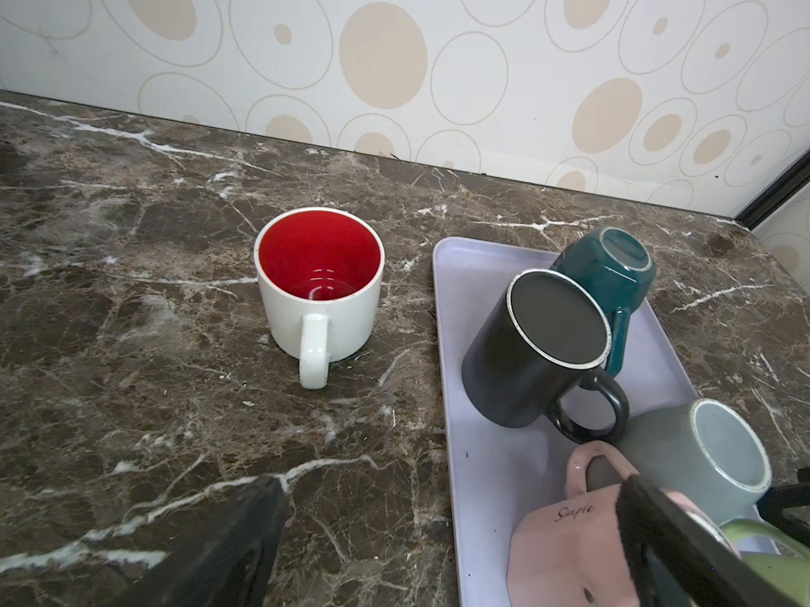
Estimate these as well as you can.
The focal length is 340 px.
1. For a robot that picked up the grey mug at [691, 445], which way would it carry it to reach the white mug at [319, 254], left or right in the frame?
left
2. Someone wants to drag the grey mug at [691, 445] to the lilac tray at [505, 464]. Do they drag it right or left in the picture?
left
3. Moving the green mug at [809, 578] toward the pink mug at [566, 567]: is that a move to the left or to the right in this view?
left
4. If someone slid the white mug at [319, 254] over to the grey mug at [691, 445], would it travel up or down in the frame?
down
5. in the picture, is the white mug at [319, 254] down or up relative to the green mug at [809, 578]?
up
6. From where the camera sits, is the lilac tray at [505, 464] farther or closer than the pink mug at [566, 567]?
farther
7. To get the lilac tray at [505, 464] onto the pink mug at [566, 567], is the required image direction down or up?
down
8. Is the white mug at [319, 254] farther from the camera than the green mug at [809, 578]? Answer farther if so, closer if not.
farther
